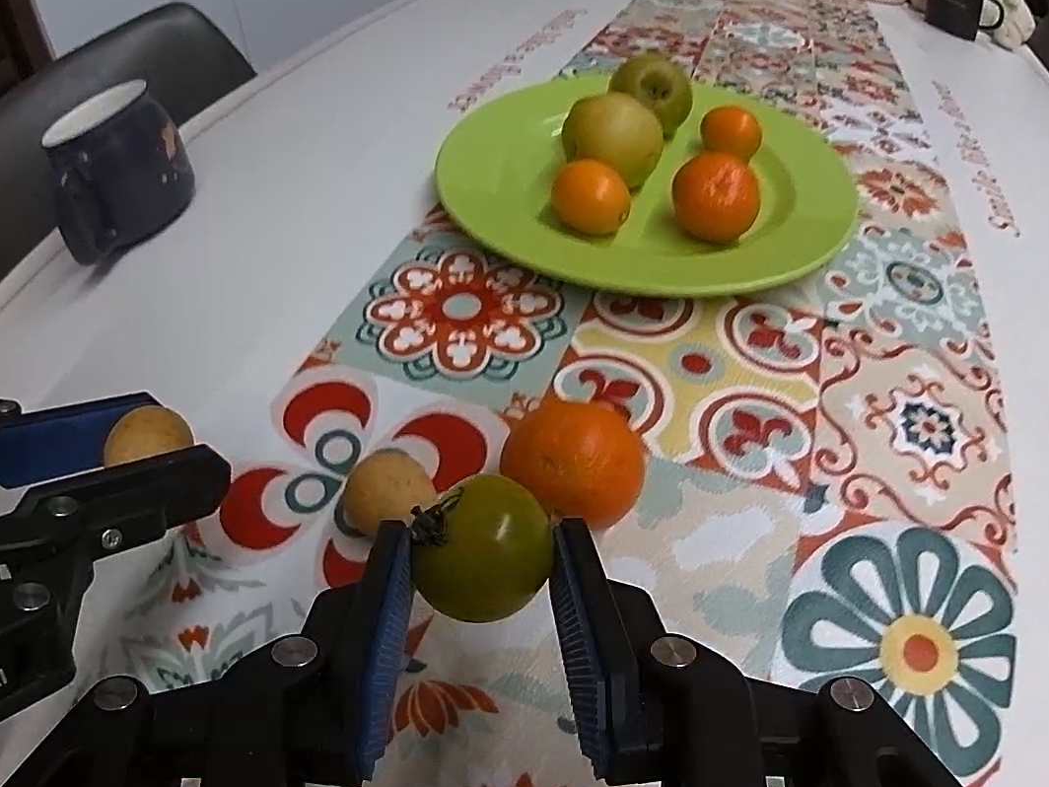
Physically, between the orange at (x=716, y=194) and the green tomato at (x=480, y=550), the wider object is the orange.
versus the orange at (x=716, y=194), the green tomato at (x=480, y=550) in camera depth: closer
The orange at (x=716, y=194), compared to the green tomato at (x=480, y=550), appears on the right side in the image.
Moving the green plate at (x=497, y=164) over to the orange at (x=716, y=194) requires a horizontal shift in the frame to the right.
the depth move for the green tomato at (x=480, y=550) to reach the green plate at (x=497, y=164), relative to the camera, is farther
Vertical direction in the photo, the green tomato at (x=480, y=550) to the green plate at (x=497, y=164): up.
